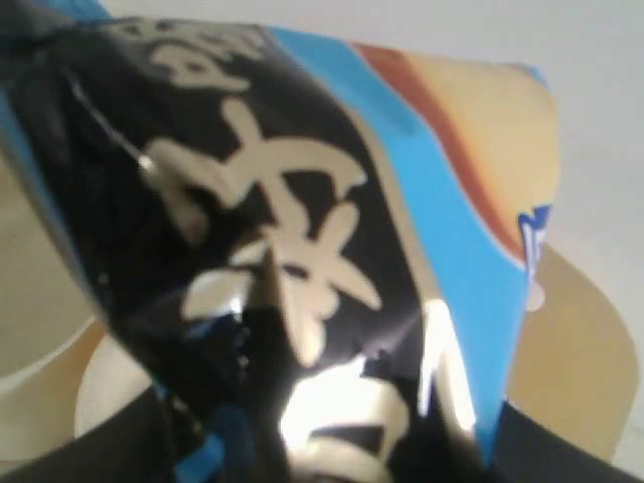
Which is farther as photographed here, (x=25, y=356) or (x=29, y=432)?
(x=25, y=356)

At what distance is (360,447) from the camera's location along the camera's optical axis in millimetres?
61

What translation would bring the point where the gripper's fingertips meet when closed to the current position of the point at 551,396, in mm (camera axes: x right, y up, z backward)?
(116, -56, -130)

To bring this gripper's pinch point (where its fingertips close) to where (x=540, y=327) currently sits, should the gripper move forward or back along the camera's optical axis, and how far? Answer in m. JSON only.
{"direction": "forward", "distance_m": 0.154}

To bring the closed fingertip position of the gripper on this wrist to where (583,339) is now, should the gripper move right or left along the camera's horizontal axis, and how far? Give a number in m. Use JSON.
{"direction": "right", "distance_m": 0.137}

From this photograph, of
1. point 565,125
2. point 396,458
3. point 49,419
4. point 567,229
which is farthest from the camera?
point 567,229

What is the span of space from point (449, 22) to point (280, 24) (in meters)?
0.106

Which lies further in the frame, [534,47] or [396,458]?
[534,47]

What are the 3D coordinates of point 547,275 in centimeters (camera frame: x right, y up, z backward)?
(12.6, -3.0, -27.7)

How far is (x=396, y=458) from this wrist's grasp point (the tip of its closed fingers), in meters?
0.058

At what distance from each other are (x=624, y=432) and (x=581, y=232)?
0.385 ft

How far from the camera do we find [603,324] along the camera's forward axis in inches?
10.08

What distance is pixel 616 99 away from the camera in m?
0.240

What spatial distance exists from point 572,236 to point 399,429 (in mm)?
278

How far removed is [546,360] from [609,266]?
81 millimetres

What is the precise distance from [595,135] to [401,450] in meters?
0.244

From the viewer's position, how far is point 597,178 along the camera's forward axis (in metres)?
0.270

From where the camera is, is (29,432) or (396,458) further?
(29,432)

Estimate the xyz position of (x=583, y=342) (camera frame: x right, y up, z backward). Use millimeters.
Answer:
(136, -63, -259)

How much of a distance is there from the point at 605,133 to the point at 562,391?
13.2cm

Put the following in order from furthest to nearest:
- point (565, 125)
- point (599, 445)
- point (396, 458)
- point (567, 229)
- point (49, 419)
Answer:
1. point (567, 229)
2. point (565, 125)
3. point (49, 419)
4. point (599, 445)
5. point (396, 458)

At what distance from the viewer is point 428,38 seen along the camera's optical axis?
0.266m

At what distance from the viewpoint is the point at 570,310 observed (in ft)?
0.877

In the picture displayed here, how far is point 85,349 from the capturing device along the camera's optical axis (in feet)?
0.639

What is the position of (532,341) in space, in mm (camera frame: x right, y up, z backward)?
(116, -66, -273)

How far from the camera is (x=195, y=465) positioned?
0.062 meters

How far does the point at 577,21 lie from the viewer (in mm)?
228
